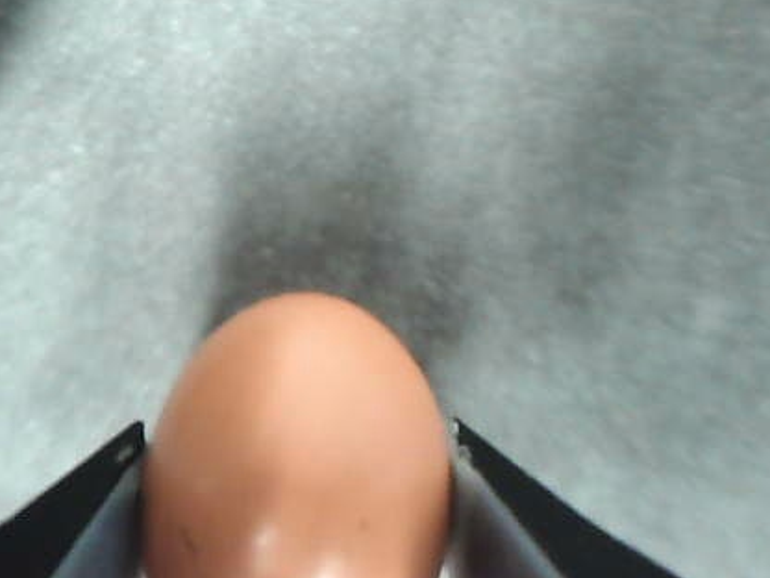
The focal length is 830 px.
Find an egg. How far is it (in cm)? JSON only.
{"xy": [295, 475], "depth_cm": 9.8}
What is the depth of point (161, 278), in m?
0.144
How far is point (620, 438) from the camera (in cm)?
13.7
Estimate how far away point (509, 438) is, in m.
0.139
